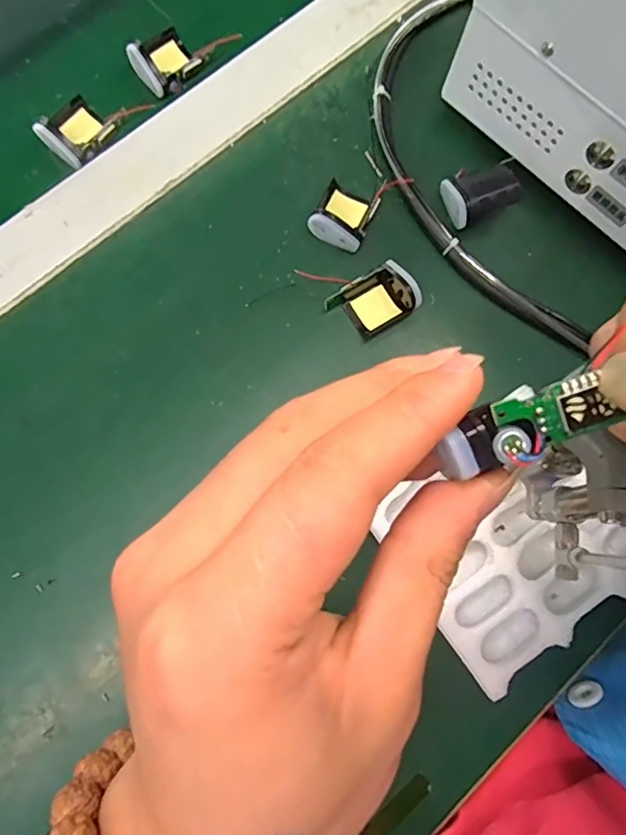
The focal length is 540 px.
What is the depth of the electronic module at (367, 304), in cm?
34.2
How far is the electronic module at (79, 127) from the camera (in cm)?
36.3
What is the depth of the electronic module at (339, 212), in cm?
35.3
